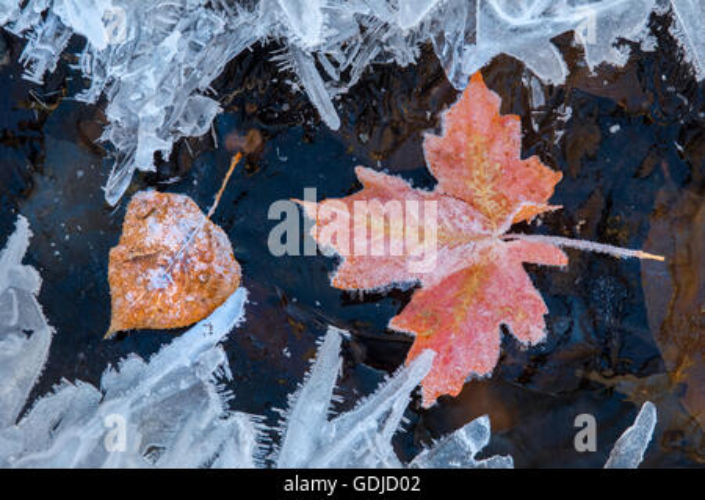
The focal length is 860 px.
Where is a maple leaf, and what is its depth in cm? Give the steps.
Location: (461, 239)
Edge pixels: (430, 405), (477, 76)
Size in the image = √((477 − 430)² + (405 − 76)²) = 332 px
True size ≈ 8.0 cm
Depth = focal length × true size / size in the image = 860 × 8.0 / 332 = 20.7 cm
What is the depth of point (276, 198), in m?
0.214
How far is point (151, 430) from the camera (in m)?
0.205
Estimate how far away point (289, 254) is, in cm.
21.5
